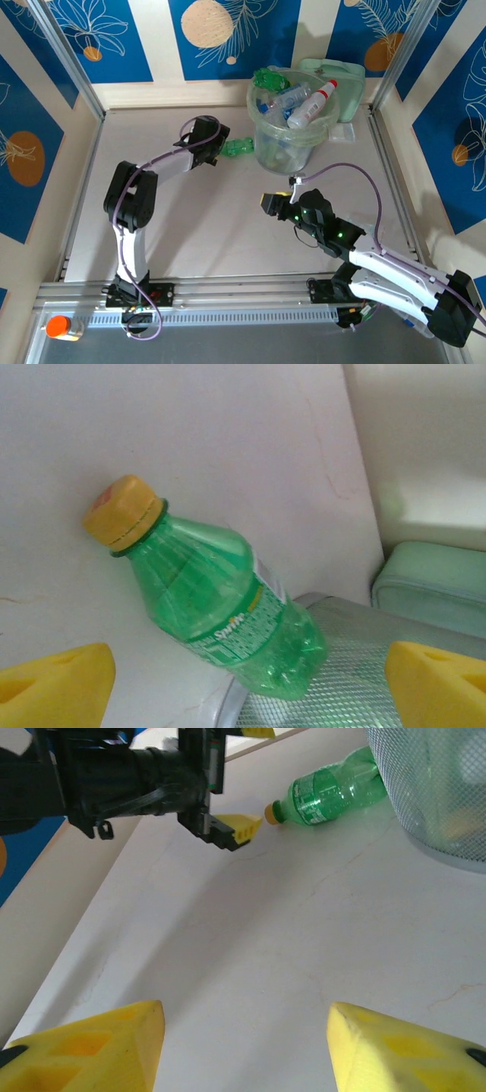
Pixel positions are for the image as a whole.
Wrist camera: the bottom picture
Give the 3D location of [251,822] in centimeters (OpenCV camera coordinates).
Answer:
(1.2, -10.4, 35.4)

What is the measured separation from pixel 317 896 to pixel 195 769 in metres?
0.179

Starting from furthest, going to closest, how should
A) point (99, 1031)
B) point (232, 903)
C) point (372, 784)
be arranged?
point (232, 903)
point (372, 784)
point (99, 1031)

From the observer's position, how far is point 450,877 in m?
0.257

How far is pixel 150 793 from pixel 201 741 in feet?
0.213

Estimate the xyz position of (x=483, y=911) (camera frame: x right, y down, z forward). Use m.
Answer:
(0.189, 0.001, 0.230)

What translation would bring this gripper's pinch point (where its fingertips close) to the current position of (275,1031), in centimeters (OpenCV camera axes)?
(3.0, 7.9, 18.2)

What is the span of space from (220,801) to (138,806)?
0.343 meters

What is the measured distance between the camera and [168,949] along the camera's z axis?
429 mm

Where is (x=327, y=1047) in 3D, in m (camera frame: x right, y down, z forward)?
(0.071, 0.113, 0.244)

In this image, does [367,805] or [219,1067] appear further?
[367,805]

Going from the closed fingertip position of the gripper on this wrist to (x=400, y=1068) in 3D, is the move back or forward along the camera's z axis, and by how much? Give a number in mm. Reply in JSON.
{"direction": "back", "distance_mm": 37}

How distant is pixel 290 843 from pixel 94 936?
0.427 m

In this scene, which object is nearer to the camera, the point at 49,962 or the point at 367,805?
the point at 367,805

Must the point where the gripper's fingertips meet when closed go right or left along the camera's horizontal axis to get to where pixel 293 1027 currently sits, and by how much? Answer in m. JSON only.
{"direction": "right", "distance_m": 0.045}

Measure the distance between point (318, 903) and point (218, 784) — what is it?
0.160m

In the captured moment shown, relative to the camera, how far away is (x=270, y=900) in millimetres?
365

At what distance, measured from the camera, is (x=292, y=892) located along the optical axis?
0.352 metres

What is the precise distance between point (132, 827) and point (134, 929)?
0.417 m

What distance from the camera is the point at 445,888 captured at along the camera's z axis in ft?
0.837

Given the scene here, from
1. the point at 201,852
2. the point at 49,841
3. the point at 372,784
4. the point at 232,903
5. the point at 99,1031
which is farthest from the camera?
the point at 49,841

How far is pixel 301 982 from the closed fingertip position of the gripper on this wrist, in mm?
204

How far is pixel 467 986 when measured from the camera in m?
0.212

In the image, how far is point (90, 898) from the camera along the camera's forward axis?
2.410 ft

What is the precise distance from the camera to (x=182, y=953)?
40.7cm

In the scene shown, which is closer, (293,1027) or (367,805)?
(293,1027)

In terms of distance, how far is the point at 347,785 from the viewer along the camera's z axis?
31.6 cm
